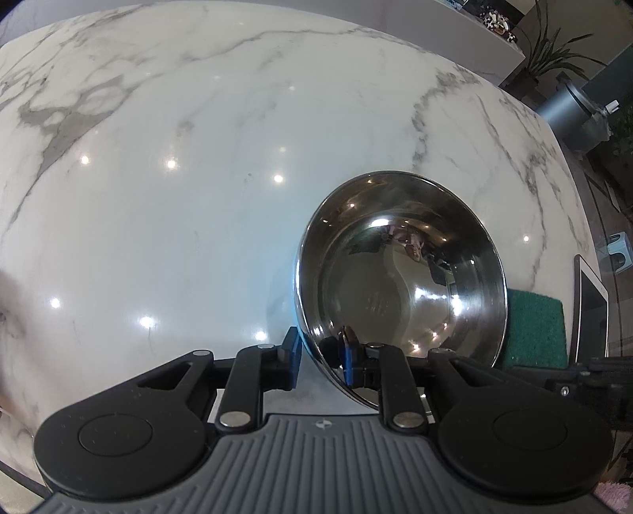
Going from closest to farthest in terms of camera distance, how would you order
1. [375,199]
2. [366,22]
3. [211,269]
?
[375,199], [211,269], [366,22]

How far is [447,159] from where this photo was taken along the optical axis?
28.6 cm

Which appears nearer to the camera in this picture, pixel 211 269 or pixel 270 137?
pixel 211 269

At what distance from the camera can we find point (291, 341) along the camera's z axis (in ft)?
0.399

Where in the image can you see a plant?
(554, 51)

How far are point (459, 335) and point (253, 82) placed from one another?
282 mm

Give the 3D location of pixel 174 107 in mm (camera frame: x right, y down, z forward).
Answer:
(-132, -139, 213)

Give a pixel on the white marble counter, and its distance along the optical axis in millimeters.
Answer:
[178, 198], 193 millimeters

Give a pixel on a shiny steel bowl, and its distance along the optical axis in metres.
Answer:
[400, 273], 0.182 metres

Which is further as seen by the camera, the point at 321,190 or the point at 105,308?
the point at 321,190

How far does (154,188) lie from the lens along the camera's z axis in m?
0.189

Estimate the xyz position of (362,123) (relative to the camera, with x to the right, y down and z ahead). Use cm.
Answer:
(3.9, -13.6, 26.4)

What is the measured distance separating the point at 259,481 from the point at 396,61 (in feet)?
1.452

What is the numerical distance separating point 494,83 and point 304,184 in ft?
5.616

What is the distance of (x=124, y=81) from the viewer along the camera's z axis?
207 millimetres

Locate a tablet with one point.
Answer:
(592, 312)

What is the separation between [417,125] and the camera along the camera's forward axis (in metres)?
0.290

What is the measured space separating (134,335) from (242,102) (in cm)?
21.4

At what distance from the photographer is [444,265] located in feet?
0.583

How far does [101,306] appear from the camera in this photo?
0.156 meters

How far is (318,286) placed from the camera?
0.500 feet
